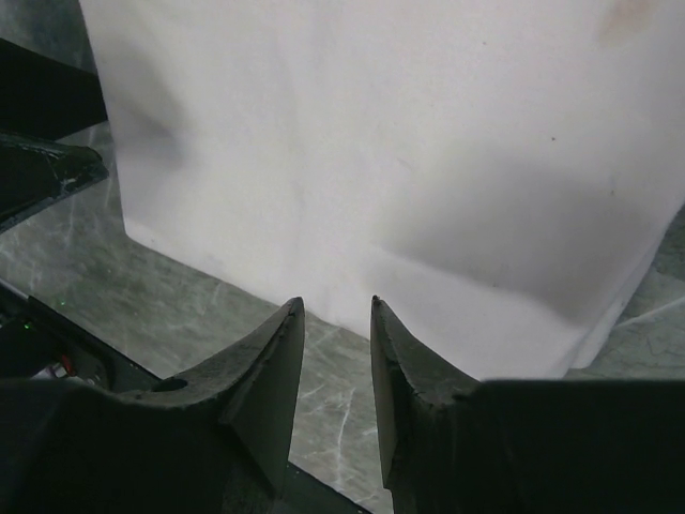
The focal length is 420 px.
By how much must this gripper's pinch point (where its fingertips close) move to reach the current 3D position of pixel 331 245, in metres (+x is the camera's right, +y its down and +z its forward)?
(-0.003, -0.022, 0.036)

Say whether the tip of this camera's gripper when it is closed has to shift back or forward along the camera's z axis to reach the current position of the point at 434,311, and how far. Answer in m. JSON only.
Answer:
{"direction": "forward", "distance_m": 0.028}

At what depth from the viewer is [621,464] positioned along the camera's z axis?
1.17 inches

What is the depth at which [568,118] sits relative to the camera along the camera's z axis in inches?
4.74

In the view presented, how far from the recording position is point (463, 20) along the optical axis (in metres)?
0.12

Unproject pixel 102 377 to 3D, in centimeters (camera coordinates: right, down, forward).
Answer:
(-26.8, 13.2, 44.8)

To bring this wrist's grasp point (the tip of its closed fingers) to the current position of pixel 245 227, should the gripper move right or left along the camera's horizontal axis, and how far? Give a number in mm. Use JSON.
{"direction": "left", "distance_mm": 46}

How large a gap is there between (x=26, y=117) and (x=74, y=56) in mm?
46

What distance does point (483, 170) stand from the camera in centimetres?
14.1

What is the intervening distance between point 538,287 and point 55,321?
0.49 metres

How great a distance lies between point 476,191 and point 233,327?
22.5cm

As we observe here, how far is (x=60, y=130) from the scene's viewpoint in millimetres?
235

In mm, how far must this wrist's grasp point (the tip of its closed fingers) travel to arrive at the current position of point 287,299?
68

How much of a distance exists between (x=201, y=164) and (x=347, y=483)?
0.974ft

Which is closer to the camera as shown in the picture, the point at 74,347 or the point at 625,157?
the point at 625,157

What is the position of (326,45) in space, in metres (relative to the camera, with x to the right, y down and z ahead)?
(-0.008, -0.073, 0.147)

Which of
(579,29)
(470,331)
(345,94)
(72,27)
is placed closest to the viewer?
(579,29)

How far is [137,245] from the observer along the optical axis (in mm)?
312

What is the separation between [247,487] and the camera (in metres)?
0.07

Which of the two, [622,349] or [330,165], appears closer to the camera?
[330,165]

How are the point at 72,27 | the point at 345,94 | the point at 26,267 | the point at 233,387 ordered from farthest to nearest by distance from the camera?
the point at 26,267
the point at 72,27
the point at 345,94
the point at 233,387

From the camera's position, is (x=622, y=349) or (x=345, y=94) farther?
(x=622, y=349)

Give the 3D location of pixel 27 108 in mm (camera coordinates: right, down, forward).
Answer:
(-174, -79, 224)

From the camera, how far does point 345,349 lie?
0.27m

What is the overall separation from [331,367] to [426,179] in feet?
0.57

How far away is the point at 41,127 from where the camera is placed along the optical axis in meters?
0.23

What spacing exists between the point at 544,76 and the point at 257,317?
0.23 m
